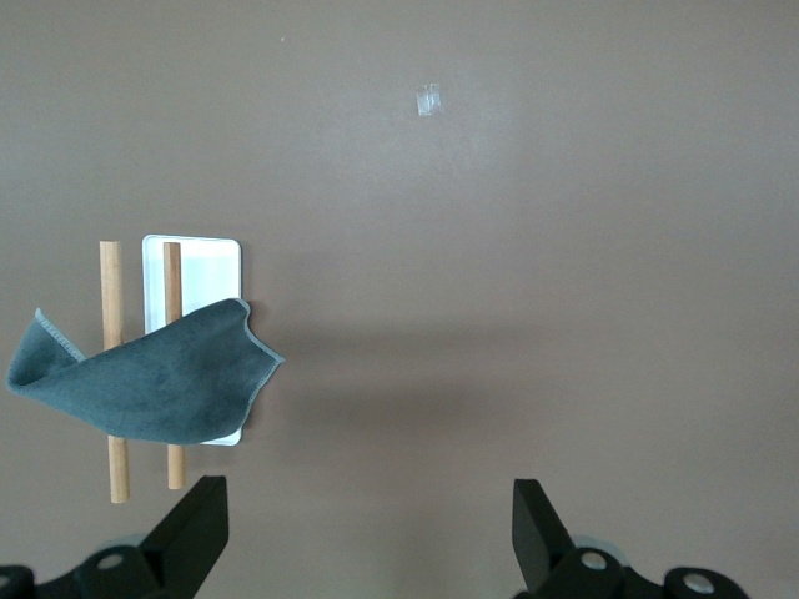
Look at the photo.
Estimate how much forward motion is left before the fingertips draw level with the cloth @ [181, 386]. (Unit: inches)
Approximately 10.9in
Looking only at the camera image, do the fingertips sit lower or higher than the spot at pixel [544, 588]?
Higher
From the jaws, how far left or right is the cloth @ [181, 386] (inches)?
Left 7.7in
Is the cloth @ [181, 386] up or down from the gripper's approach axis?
Down
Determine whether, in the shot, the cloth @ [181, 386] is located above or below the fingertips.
Above
